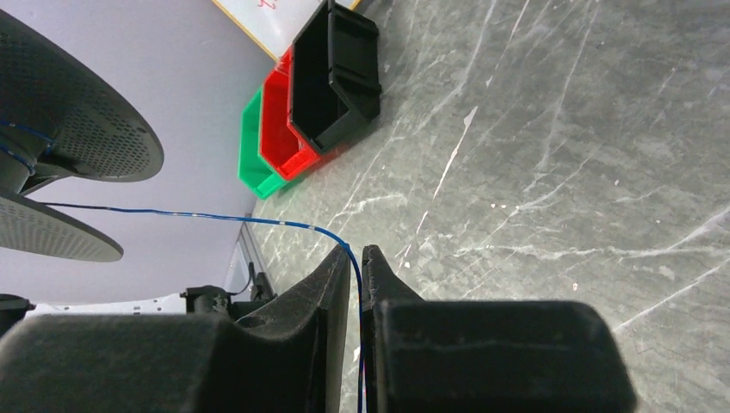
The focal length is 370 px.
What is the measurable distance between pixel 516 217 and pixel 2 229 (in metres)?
0.313

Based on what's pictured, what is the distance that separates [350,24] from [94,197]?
61.9cm

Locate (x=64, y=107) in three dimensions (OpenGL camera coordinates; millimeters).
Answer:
(-158, 50, -191)

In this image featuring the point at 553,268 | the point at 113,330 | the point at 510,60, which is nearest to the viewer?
the point at 113,330

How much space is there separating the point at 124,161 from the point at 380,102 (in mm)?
322

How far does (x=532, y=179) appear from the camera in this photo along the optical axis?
296 mm

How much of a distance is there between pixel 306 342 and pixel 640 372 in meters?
0.250

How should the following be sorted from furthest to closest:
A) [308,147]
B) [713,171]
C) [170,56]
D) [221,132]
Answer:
1. [221,132]
2. [170,56]
3. [308,147]
4. [713,171]

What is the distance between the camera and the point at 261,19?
62.3 cm

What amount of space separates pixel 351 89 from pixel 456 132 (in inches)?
6.10

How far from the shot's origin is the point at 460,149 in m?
0.365

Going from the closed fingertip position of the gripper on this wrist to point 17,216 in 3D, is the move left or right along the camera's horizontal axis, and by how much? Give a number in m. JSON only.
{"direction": "left", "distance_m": 0.141}

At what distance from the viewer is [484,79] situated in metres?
0.351

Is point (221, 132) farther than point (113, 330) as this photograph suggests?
Yes

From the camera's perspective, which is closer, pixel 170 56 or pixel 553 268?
pixel 553 268

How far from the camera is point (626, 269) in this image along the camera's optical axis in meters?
0.234

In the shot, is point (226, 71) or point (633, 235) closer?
point (633, 235)

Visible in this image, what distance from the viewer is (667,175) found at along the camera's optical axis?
0.223 metres

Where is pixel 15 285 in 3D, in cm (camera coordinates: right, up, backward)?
(-71.1, -16.0, -73.7)

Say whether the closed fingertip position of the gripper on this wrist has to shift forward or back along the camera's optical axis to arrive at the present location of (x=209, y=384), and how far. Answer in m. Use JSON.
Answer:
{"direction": "back", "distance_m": 0.118}

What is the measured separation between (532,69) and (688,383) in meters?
0.240

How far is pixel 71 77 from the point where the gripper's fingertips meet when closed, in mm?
155

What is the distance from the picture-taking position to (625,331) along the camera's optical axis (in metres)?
0.229

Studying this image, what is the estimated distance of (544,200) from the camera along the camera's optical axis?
0.937 ft

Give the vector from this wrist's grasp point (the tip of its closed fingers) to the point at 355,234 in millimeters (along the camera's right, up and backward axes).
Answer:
(-15, -20, -345)

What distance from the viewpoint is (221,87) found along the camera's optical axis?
0.738 meters

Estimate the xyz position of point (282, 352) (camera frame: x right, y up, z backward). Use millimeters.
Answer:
(-11, -18, -45)
